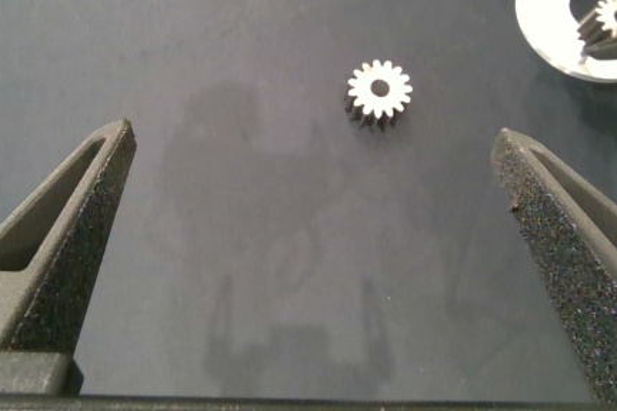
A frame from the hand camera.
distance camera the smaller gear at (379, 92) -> Approximately 15.2 inches
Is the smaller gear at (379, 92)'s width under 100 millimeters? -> Yep
